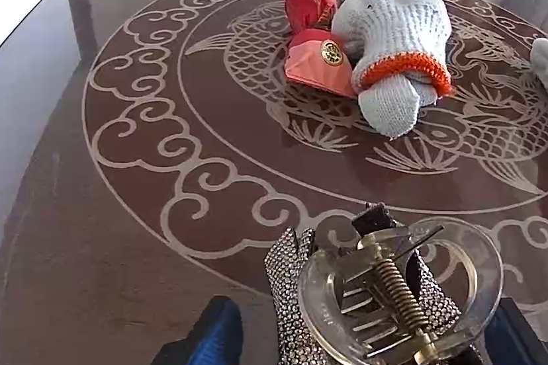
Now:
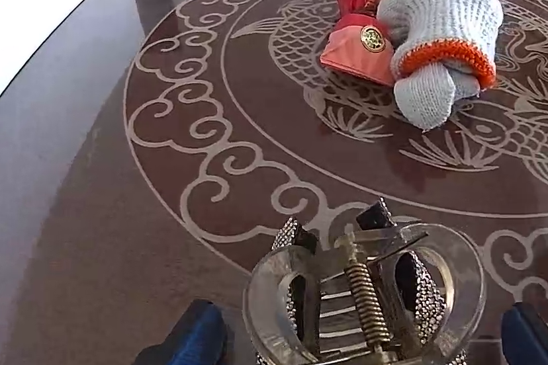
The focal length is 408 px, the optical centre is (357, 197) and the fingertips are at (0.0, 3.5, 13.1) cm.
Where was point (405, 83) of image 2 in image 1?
[369, 95]
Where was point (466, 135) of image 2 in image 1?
[424, 140]
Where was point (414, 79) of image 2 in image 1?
[378, 91]
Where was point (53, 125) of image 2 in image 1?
[8, 149]
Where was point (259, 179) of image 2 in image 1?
[236, 194]
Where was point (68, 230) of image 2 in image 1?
[40, 256]
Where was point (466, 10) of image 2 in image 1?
[420, 23]
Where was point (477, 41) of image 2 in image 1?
[434, 53]
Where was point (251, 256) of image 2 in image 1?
[243, 269]
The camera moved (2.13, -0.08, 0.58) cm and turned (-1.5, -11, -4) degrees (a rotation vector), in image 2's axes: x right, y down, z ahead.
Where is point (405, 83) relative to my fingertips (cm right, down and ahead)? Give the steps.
Same point in image 1: (369, 95)
Lens distortion: small
Without the rotation = (369, 95) rotated by (1.5, 11, 4) degrees = (457, 85)
Parallax in x = 457 - 405 = 52 px
Pixels from centre = 457 - 357 = 100 px
Depth = (focal length · move right - pixels from centre · move ahead) / parallax = (408 · 2.13 - 100 · 0.58) / 52 = (869.04 - 58) / 52 = 811.04 / 52 = 15.6 cm
Right of the camera ≈ 1.9 cm
Down from the camera ≈ -4.5 cm
From the fingertips = (right, down, depth) - fingertips = (1.9, -4.5, 15.6) - (0.0, 3.5, 13.1) = (1.9, -8.0, 2.5) cm
Is that point where the fingertips would close? no
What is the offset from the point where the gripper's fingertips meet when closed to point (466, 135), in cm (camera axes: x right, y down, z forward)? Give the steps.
Same point in image 1: (424, 140)
Lens distortion: small
Without the rotation = (424, 140) rotated by (1.5, 11, 4) degrees = (513, 134)
Parallax in x = 513 - 466 = 47 px
Pixels from centre = 513 - 357 = 156 px
Depth = (focal length · move right - pixels from centre · move ahead) / parallax = (408 · 2.13 - 156 · 0.58) / 47 = (869.04 - 90.48) / 47 = 778.56 / 47 = 16.6 cm
Right of the camera ≈ 4.6 cm
Down from the camera ≈ -2.6 cm
From the fingertips = (right, down, depth) - fingertips = (4.6, -2.6, 16.6) - (0.0, 3.5, 13.1) = (4.6, -6.1, 3.5) cm
Is that point where the fingertips would close? no
